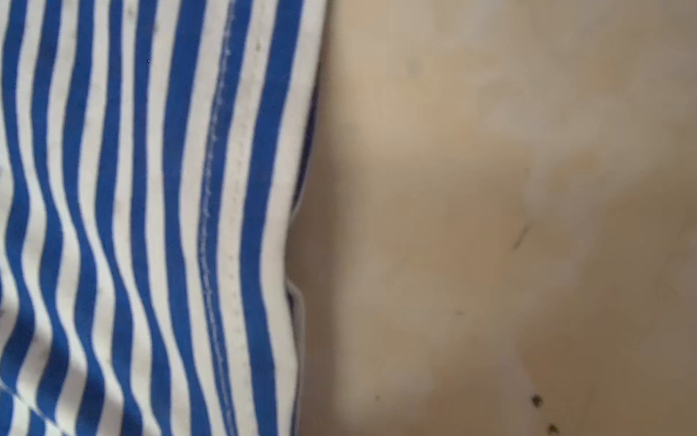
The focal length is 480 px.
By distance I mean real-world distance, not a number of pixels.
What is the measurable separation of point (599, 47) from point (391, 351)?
0.195 feet

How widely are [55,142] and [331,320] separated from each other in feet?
0.222

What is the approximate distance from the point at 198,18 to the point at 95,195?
0.128 ft

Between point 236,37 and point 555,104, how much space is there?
2.27 inches

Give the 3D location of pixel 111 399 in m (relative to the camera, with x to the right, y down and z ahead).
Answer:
(-0.053, 0.038, 0.097)

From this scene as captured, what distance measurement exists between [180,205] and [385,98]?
0.044 meters

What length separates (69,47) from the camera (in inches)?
3.77

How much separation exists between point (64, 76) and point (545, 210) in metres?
0.097

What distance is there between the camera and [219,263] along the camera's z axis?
9.3cm

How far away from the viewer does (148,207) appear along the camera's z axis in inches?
3.72

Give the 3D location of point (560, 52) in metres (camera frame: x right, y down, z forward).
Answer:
(0.035, -0.025, 0.092)

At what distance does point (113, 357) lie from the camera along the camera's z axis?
9.7 centimetres

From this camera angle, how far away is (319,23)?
0.305 feet

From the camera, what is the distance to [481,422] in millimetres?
91

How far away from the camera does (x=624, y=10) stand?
0.091 meters

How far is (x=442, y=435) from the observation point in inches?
3.60

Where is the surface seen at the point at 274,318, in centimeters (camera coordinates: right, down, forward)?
(-1.5, 1.8, 9.2)

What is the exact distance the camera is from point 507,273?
9.1 centimetres
